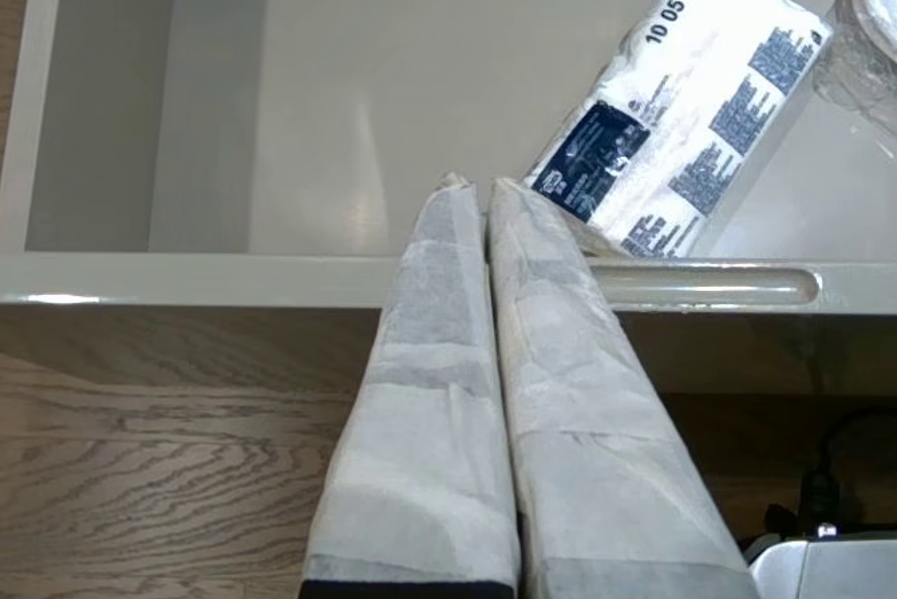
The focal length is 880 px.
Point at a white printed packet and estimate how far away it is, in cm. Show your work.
Position in the image: (644, 157)
Edge pixels: (607, 67), (744, 161)
Size in pixels = sqrt((744 - 607)**2 + (161 - 67)**2) = 166 px
True size ~ 9.2 cm
Depth = focal length * true size / size in pixels = 880 * 9.2 / 166 = 48.8 cm
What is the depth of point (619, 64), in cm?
50.2
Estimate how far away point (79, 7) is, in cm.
41.0
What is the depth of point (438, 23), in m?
0.547
